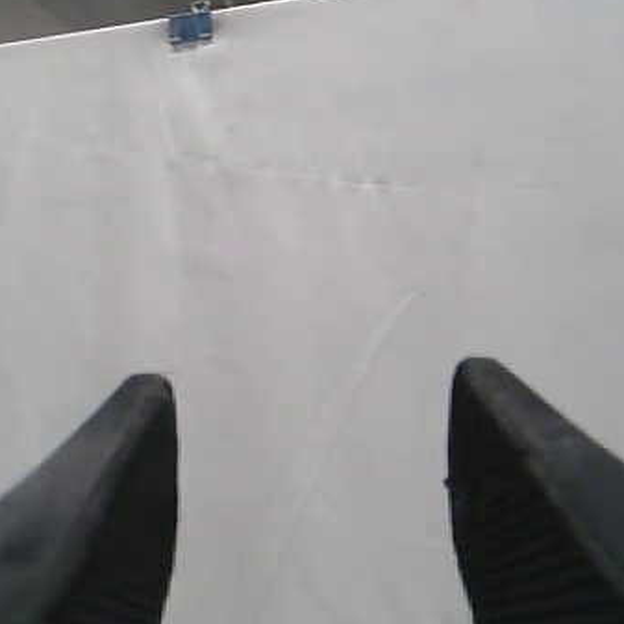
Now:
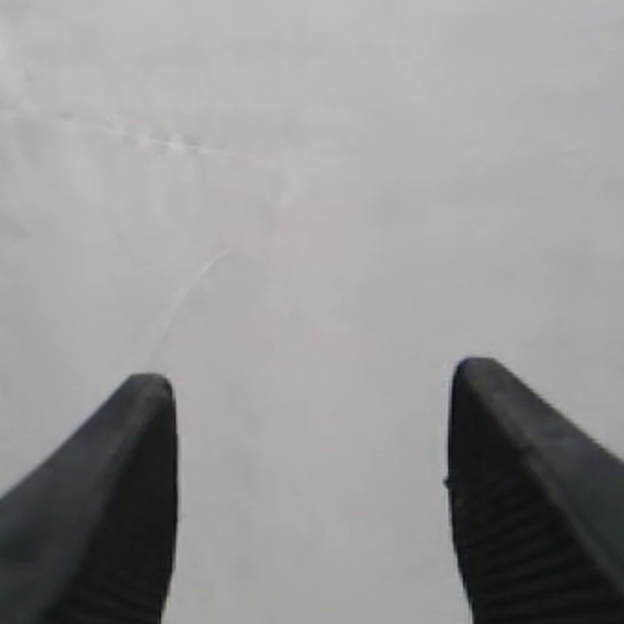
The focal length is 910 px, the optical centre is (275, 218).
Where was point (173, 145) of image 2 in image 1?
[364, 185]
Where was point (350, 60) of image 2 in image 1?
[541, 86]
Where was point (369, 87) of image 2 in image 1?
[562, 113]
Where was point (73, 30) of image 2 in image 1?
[266, 82]
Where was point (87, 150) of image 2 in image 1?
[284, 196]
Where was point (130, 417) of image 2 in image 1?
on the gripper
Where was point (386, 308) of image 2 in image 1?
[592, 341]
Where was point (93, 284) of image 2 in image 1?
[295, 324]
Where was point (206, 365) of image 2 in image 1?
[407, 402]
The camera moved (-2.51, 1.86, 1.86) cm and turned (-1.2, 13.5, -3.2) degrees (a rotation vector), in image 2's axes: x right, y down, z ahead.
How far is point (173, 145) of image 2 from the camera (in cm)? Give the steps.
Same point in image 1: (364, 185)
Lens distortion: small
With the camera's turn undone = (364, 185) rotated by (1.2, -13.5, 3.2) degrees = (151, 165)
Disparity in x = 151 - 173 = -22 px
Pixels from centre = 151 - 275 = -124 px
Depth = (focal length × move right - pixels from centre × move ahead) / disparity = (910 × (-2.51) - (-124) × 1.86) / (-22) = (-2284.1 - (-230.64)) / (-22) = -2053.46 / (-22) = 93.3 cm
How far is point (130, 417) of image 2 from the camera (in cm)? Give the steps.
Same point in image 1: it moves with the camera, so can't triangulate
Estimated depth ≈ 10.1 cm
